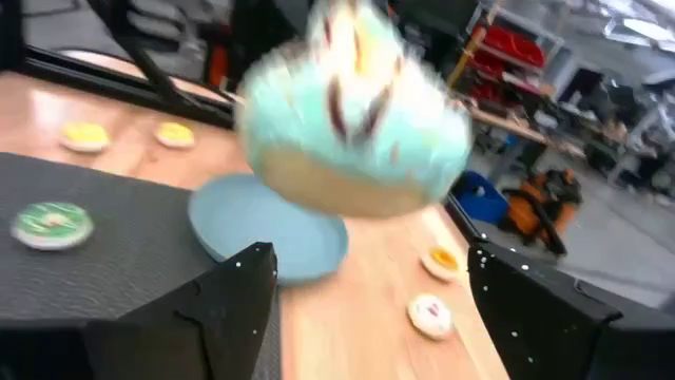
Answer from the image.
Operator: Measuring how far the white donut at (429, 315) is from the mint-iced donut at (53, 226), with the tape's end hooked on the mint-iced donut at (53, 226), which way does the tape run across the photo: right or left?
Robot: right
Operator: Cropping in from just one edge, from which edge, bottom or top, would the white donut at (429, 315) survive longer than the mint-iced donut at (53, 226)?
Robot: top
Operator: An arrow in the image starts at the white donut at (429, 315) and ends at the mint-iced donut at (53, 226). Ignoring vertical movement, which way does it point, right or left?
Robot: left
